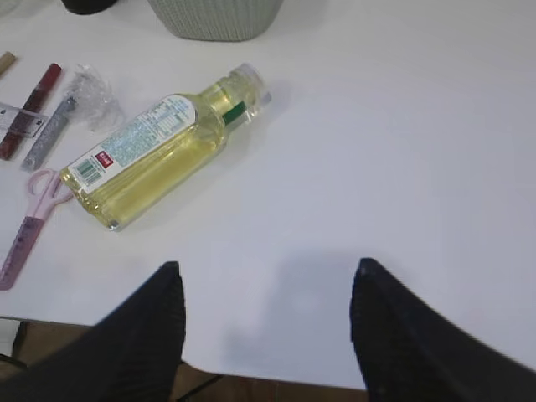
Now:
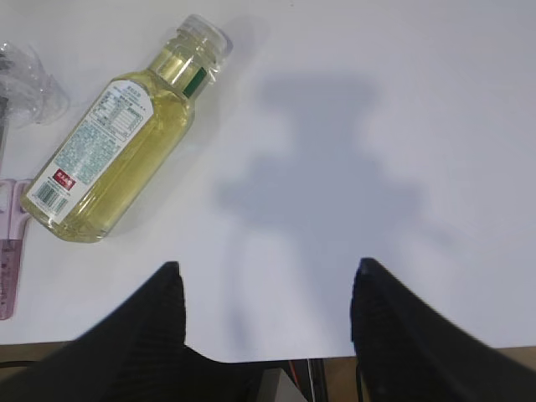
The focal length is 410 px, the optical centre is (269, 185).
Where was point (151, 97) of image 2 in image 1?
[196, 110]
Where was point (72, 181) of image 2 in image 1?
[110, 161]
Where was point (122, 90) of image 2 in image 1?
[174, 101]
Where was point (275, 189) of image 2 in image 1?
[283, 215]
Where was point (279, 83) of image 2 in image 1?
[304, 131]
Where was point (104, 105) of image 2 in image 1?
[156, 110]
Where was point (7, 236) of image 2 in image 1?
[33, 215]
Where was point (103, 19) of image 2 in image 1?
[171, 66]
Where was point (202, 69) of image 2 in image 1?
[242, 102]
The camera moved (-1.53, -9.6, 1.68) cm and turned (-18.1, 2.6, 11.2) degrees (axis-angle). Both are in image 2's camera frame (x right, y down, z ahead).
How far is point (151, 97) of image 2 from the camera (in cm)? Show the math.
Same point in image 1: (196, 110)
Lens distortion: small
Corrected for the turn = (196, 110) rotated by (18.1, -2.6, -11.2) degrees = (139, -17)
Disparity in y = -17 - 97 = -114 px
Pixels from centre = -17 - 185 = -202 px
Depth = (focal length * move down - pixels from centre * move ahead) / disparity = (410 * (-9.6) - (-202) * 1.68) / (-114) = (-3936 - (-339.36)) / (-114) = -3596.64 / (-114) = 31.5 cm
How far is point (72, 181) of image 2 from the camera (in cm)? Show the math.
Same point in image 1: (110, 161)
Lens distortion: small
Corrected for the turn = (110, 161) rotated by (18.1, -2.6, -11.2) degrees = (63, 60)
Disparity in y = 60 - 181 = -121 px
Pixels from centre = 60 - 185 = -125 px
Depth = (focal length * move down - pixels from centre * move ahead) / disparity = (410 * (-9.6) - (-125) * 1.68) / (-121) = (-3936 - (-210)) / (-121) = -3726 / (-121) = 30.8 cm
